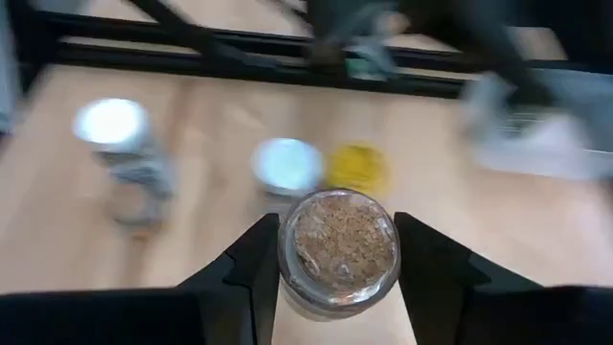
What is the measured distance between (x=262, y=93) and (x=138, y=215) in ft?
0.713

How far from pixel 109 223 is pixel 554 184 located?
50.3cm

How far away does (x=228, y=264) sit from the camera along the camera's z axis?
0.069 meters

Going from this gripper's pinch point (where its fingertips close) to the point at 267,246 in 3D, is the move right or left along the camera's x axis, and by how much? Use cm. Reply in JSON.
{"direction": "left", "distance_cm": 2.1}

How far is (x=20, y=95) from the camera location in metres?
0.355

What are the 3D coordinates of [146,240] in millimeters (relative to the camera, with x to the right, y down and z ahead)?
(-154, 62, 292)

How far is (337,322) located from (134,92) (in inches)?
13.93

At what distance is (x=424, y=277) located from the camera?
0.260ft

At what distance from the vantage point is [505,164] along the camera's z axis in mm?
367

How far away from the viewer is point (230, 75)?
40.4cm

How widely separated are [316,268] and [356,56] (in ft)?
1.188

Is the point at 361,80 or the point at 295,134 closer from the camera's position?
the point at 295,134

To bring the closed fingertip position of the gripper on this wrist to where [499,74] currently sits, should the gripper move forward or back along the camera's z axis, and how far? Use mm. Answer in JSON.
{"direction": "forward", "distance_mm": 31}

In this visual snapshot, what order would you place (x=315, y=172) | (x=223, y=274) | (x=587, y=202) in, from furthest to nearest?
(x=587, y=202), (x=315, y=172), (x=223, y=274)

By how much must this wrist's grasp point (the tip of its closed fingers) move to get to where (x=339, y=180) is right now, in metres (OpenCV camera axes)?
(0.012, -0.014, 0.120)

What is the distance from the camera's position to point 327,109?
0.401m

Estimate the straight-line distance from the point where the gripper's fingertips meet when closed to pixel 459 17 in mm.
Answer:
101

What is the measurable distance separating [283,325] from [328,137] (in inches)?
8.35

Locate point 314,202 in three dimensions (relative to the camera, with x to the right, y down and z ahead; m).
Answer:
(0.002, 0.009, 0.093)

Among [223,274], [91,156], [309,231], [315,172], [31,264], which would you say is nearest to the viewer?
[223,274]

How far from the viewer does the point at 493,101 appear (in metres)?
0.355

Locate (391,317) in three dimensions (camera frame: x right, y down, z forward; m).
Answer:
(0.076, 0.133, 0.286)

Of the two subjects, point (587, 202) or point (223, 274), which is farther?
point (587, 202)

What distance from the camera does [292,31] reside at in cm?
46.5

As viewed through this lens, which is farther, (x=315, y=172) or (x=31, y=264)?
(x=31, y=264)

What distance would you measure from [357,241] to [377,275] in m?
0.010

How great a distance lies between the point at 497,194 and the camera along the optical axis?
1.192ft
